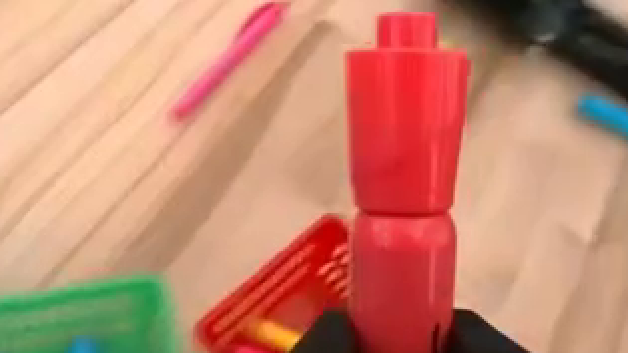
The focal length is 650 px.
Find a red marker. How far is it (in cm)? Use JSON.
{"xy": [407, 76], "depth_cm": 8.8}
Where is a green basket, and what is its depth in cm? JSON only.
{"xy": [120, 314], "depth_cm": 34.7}
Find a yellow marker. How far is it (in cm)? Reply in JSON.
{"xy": [262, 328], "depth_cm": 37.7}
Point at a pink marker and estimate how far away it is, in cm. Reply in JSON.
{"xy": [266, 18], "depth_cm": 49.3}
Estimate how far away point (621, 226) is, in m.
0.521
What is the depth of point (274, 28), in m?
0.502
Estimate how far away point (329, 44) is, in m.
0.513
